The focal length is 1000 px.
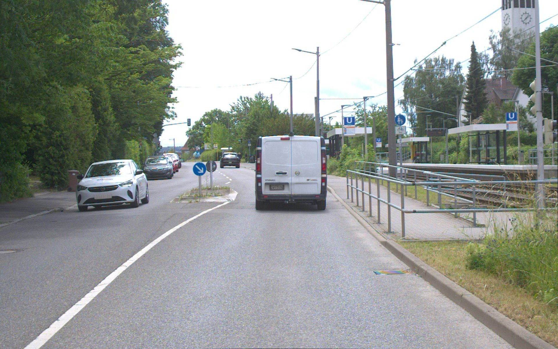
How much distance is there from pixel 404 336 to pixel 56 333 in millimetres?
2929

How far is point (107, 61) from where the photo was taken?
30682 mm

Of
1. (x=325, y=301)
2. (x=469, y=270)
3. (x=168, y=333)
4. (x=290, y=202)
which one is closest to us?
(x=168, y=333)

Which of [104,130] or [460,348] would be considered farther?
[104,130]

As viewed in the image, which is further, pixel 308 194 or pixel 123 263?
pixel 308 194

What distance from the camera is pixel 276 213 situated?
79.5 feet

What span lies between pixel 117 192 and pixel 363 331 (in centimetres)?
2077

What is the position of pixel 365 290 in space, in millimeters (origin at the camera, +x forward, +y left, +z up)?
(11064, -982, -1316)

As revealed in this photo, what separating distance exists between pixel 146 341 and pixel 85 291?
3015mm

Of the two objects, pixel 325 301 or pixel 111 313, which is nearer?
pixel 111 313

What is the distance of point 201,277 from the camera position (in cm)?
1214

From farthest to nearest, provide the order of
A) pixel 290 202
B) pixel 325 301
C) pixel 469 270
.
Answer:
pixel 290 202 → pixel 469 270 → pixel 325 301

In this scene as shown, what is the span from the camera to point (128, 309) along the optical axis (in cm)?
969

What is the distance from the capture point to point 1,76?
104 ft

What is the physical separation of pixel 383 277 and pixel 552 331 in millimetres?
4516

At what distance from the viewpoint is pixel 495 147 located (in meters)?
74.6

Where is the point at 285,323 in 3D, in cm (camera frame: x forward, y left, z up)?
(888, -8, -135)

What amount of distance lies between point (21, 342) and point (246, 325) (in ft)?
6.39

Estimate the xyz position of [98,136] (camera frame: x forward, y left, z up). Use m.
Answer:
(50.13, 9.00, 1.74)

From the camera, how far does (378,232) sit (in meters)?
18.7

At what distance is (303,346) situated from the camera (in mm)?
7889

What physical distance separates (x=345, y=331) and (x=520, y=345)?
1.48 m

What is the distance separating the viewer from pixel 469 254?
1390 cm
